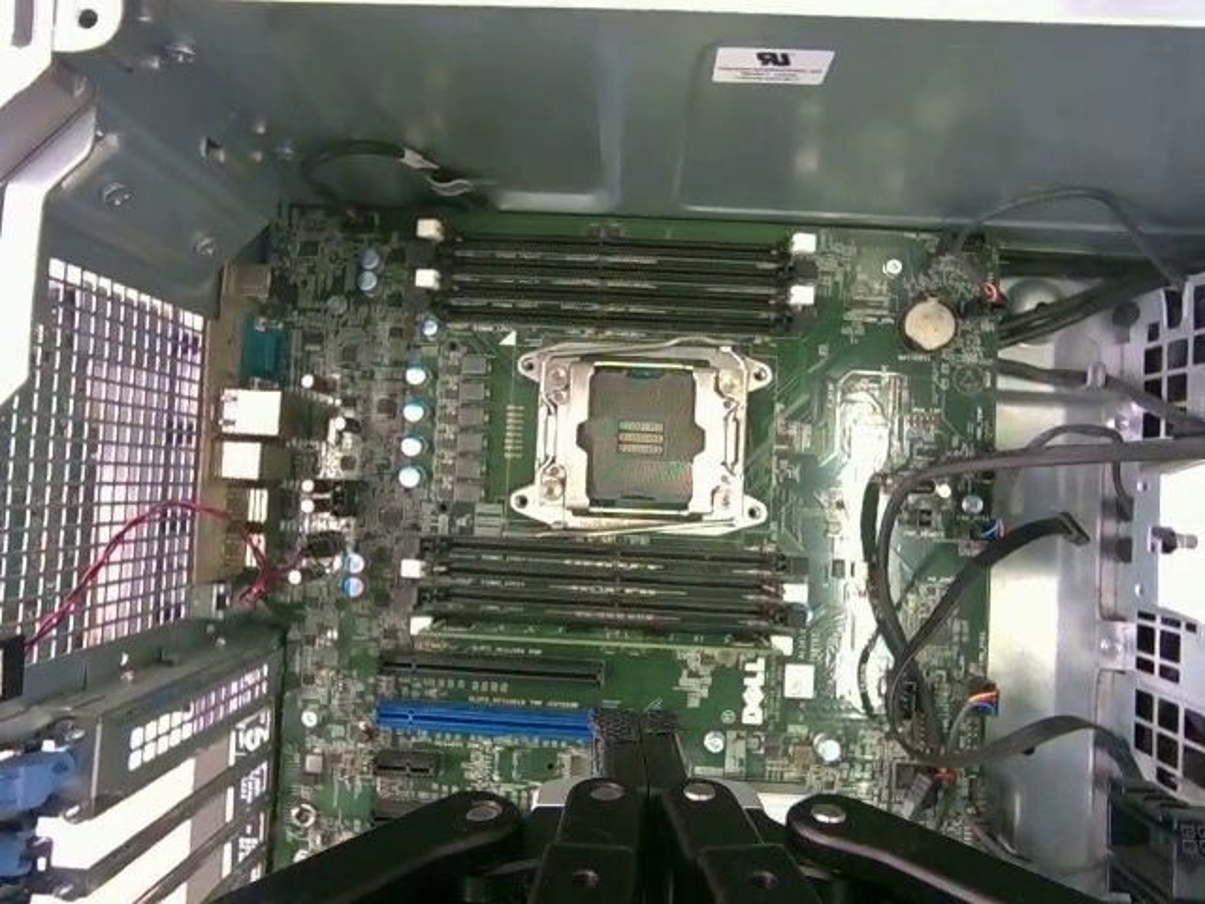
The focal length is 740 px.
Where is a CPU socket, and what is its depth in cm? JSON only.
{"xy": [642, 422], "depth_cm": 30.3}
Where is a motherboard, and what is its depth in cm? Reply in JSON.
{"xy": [588, 452], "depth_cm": 30.3}
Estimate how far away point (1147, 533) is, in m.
0.225
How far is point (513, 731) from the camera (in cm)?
29.9
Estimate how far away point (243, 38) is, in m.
0.193
